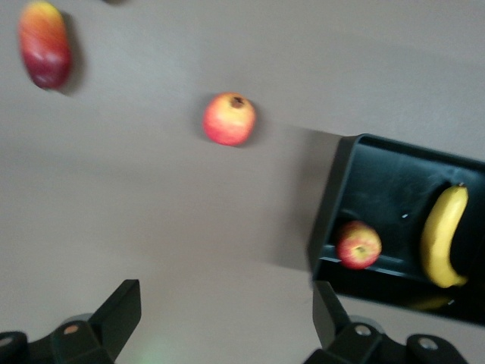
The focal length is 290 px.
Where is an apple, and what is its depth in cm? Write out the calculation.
Pixel: (359, 244)
Edge pixels: (340, 229), (373, 262)
Apparent size = √((373 − 340)² + (262 − 229)²) = 47 px
Actual size ≈ 7.2 cm
Distance from the camera = focal length × actual size ÷ apparent size = 290 × 7.2 ÷ 47 = 44.4 cm
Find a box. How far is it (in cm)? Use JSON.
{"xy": [333, 198], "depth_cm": 43.0}
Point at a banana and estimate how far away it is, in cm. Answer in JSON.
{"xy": [444, 240], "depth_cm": 47.8}
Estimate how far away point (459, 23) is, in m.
0.441
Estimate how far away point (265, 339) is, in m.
0.581
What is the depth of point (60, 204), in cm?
52.9
